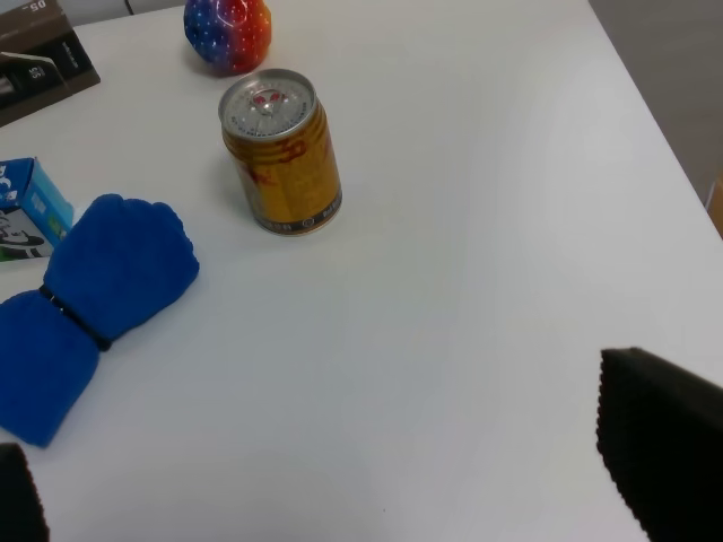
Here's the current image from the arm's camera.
Set the gripper width for the can: how wide is it? Report lengths in millimetres.
60 millimeters
Let me know the length of the can. Report lengths in millimetres.
109 millimeters
